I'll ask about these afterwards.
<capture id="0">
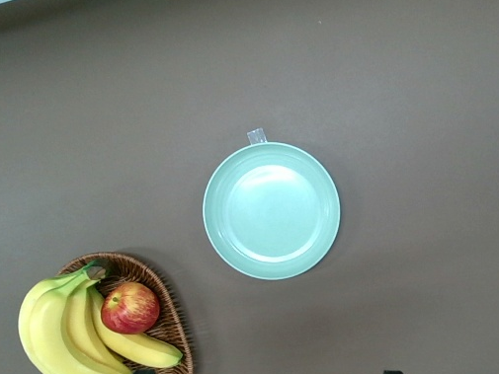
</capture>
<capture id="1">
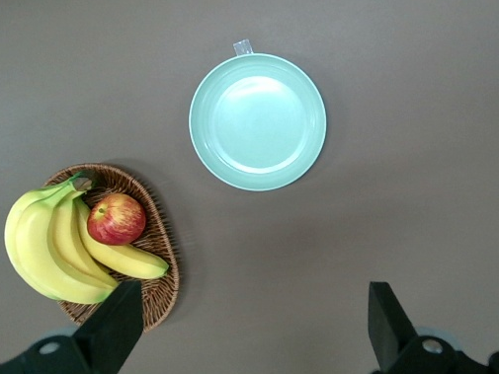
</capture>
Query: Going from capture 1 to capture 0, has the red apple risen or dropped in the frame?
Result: dropped
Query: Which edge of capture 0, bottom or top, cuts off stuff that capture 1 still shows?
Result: bottom
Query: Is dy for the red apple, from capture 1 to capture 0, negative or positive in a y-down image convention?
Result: positive
